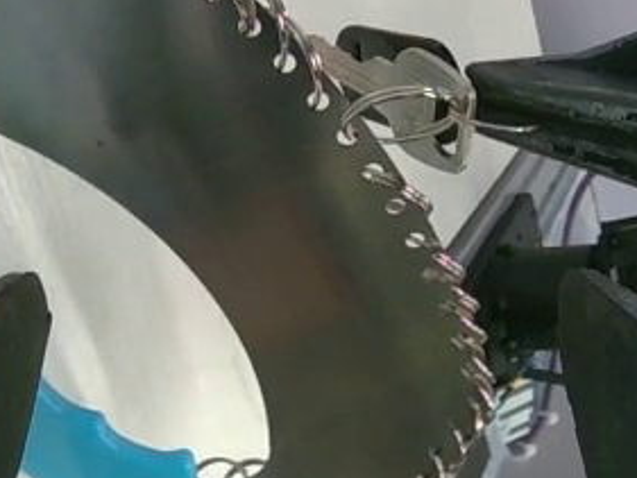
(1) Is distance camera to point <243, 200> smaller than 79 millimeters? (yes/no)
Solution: No.
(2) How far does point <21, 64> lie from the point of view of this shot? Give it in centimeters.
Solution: 16.4 centimeters.
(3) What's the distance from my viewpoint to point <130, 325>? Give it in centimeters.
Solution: 27.2 centimeters.
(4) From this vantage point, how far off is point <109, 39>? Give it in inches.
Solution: 6.3 inches.
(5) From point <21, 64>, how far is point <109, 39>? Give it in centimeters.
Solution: 1.8 centimeters.
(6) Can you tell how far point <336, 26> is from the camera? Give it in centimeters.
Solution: 40.4 centimeters.
